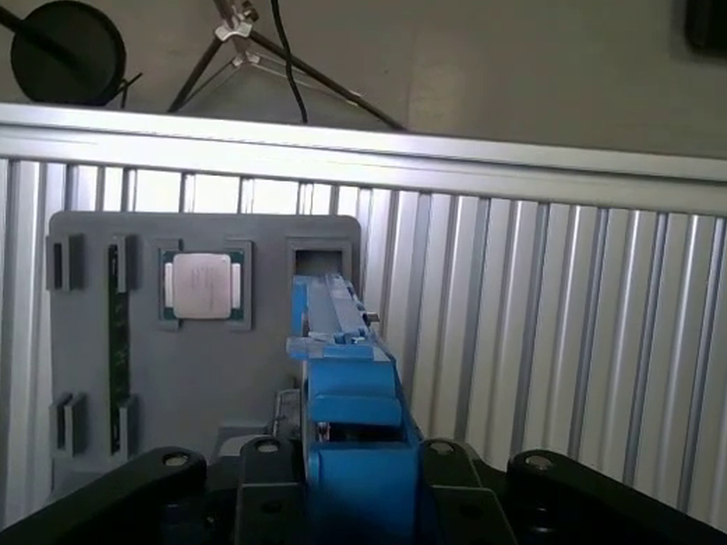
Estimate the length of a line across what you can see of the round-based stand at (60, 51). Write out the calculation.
Actual size ≈ 22.9 cm
Edges: (12, 48), (126, 56)
Apparent size = √((126 − 12)² + (56 − 48)²) = 114 px
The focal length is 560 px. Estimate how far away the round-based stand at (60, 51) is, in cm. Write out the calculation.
Depth = focal length × actual size / apparent size = 560 × 22.9 / 114 = 112.5 cm
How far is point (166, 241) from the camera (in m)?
0.357
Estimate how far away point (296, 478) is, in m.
0.103
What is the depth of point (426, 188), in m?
0.376
